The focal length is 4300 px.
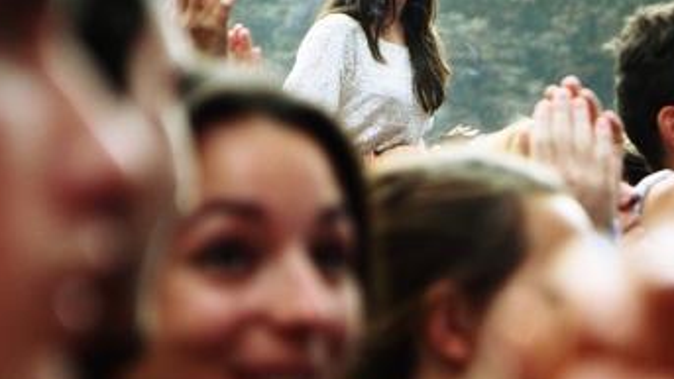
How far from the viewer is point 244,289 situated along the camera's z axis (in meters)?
5.36

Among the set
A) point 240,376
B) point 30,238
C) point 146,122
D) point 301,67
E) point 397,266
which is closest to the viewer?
point 30,238

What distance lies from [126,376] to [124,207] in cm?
288

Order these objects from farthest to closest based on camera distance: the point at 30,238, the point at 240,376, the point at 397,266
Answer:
the point at 397,266
the point at 240,376
the point at 30,238

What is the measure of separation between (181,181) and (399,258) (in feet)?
11.1

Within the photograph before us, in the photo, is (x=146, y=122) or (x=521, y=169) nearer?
(x=146, y=122)

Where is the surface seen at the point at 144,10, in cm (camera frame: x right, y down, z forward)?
(-14, -13, 310)

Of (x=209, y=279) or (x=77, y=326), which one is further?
(x=209, y=279)

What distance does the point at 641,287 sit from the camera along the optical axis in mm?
1979

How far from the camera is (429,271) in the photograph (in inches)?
245

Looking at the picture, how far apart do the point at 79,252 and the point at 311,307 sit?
2.97 m

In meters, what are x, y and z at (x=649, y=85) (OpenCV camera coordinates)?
(0.82, -0.27, 11.21)

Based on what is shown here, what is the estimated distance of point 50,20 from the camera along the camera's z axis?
7.86 ft

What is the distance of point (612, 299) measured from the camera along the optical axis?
198 centimetres

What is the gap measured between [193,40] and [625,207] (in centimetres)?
141

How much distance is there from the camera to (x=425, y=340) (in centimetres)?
616

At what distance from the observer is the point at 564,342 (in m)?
2.04

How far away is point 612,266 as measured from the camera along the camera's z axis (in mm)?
2025

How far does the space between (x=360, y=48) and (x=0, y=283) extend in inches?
522

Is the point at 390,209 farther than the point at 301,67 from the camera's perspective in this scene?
No

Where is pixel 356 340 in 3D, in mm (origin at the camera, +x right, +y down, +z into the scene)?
(25, 195, 5548)

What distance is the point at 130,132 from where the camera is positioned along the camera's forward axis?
8.28ft

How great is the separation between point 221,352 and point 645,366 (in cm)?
338
